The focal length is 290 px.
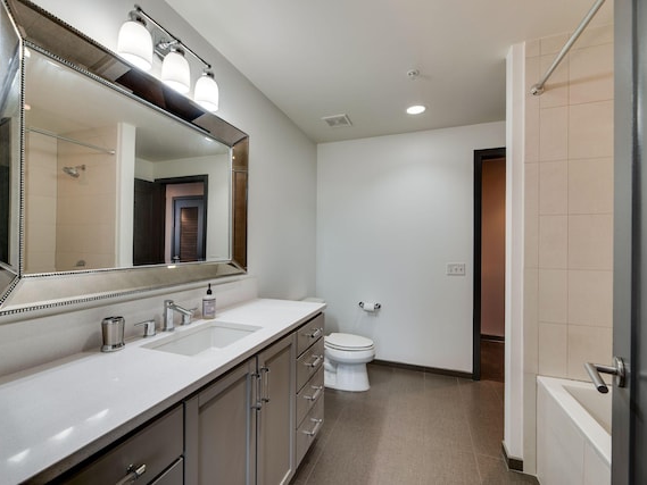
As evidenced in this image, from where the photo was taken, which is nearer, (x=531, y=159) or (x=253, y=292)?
(x=531, y=159)

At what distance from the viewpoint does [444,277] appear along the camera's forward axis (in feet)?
9.83

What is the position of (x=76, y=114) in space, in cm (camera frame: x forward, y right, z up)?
(108, -93, 48)

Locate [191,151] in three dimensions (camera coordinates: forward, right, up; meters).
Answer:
(1.64, -0.75, 0.51)

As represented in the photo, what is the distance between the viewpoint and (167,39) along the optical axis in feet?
4.58

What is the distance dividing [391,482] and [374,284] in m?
1.83

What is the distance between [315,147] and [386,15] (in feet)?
6.43

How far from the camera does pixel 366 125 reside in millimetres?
2933

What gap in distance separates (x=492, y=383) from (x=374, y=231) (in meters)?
1.86

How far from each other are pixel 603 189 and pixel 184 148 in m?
2.27

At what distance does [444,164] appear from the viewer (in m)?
3.00

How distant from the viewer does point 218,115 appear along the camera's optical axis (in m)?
1.81

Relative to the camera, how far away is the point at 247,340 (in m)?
1.24

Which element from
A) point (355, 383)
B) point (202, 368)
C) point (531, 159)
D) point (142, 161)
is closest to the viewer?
point (202, 368)

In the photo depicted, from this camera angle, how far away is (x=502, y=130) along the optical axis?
284 centimetres

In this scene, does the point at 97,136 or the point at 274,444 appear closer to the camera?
the point at 97,136

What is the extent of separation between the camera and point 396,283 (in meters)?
3.16

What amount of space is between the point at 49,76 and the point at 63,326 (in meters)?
0.87

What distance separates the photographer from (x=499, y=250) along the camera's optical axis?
4.08 meters

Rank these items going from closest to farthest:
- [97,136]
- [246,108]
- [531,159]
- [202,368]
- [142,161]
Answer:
1. [202,368]
2. [97,136]
3. [142,161]
4. [531,159]
5. [246,108]

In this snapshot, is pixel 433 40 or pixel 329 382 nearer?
pixel 433 40

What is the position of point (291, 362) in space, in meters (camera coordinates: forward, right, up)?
(1.51, -0.17, -0.62)

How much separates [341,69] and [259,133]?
29.5 inches
